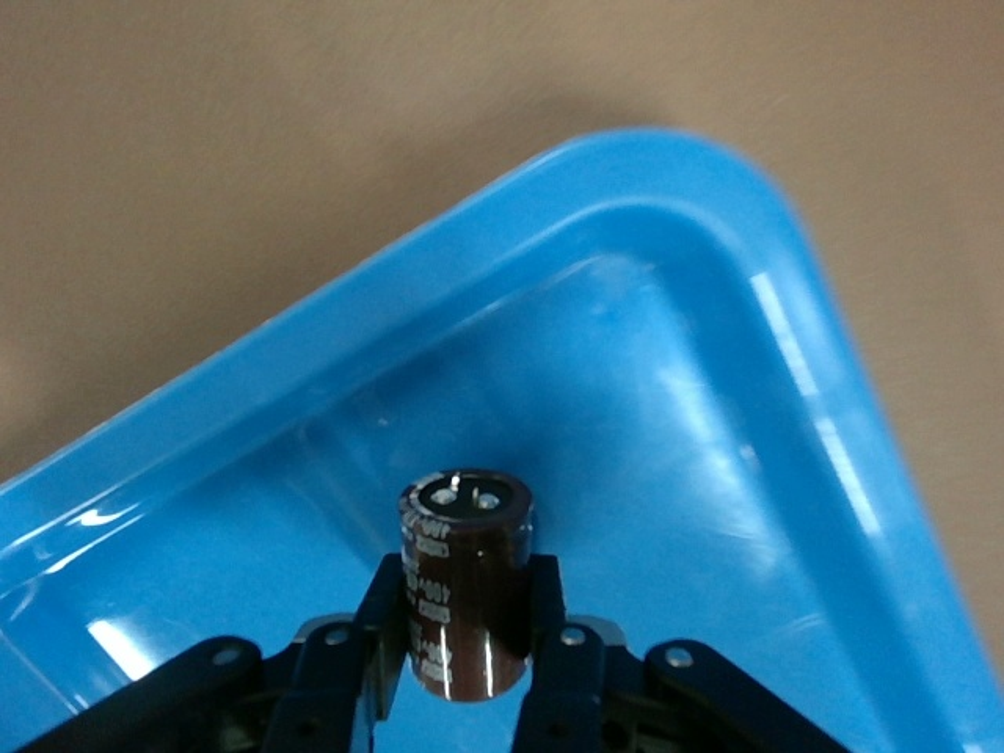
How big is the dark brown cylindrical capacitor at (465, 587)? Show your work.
Actual size ≈ 5.0 cm
Edge pixels: (465, 469), (465, 700)
Apparent size = 700 − 469 = 231 px
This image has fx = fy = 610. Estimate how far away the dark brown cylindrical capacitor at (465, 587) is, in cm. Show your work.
Depth = focal length × actual size ÷ apparent size = 610 × 5.0 ÷ 231 = 13.2 cm
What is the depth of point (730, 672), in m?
0.106
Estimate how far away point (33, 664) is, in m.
0.181
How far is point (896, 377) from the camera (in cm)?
15.1
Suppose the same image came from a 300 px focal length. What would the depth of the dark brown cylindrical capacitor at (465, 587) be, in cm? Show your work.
Depth = focal length × actual size ÷ apparent size = 300 × 5.0 ÷ 231 = 6.5 cm
